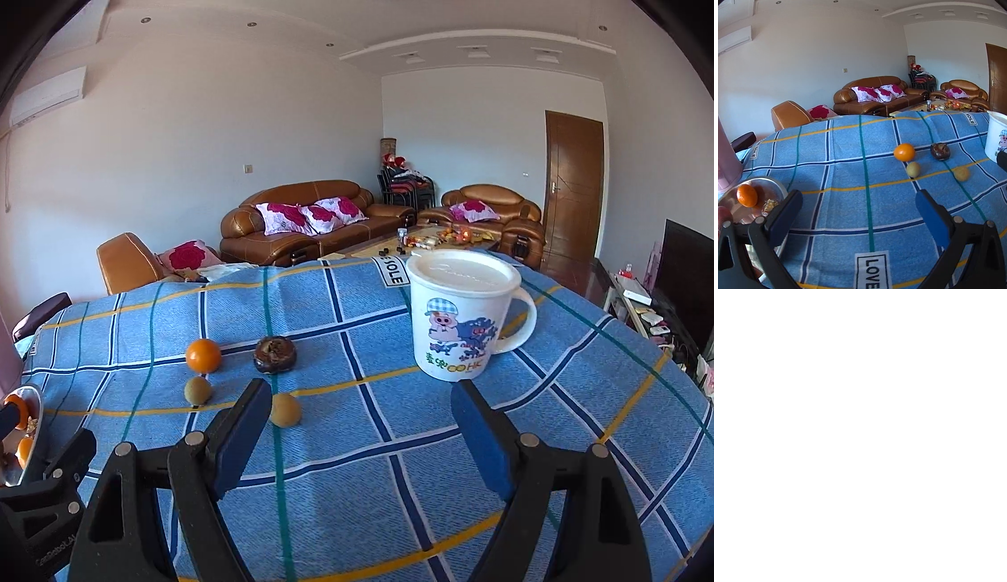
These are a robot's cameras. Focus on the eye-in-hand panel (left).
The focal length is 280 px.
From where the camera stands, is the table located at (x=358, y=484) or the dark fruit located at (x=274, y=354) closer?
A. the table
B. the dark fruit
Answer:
A.
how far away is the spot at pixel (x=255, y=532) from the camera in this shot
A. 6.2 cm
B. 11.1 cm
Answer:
B.
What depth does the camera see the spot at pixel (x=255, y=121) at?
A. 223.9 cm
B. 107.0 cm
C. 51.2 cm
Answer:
A.
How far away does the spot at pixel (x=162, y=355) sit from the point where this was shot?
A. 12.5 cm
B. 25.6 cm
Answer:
B.
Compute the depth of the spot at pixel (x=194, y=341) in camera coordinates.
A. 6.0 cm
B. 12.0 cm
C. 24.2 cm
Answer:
C.
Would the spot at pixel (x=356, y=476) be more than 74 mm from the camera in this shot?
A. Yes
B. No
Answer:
A.
